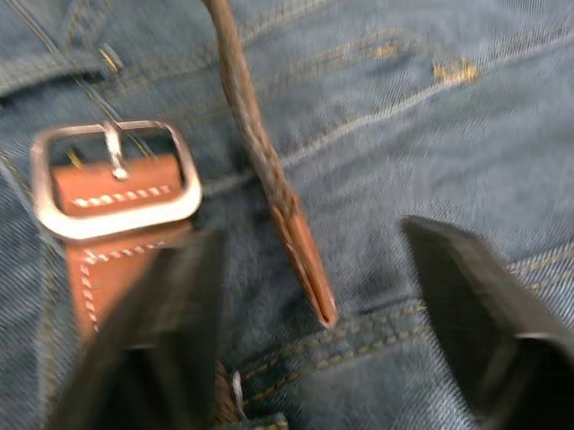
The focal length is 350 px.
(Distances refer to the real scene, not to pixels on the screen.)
Quick check: how far is the point at (351, 412) from the point at (92, 308)?
Answer: 75 millimeters
Which is at less depth: the point at (559, 229) or the point at (73, 284)?
Answer: The point at (73, 284)
Along the viewing direction, how far away is the point at (346, 313)?
Answer: 110 millimeters
Find the real distance, not the image one, between the point at (346, 313) and the point at (73, 284).
Answer: 78 millimeters
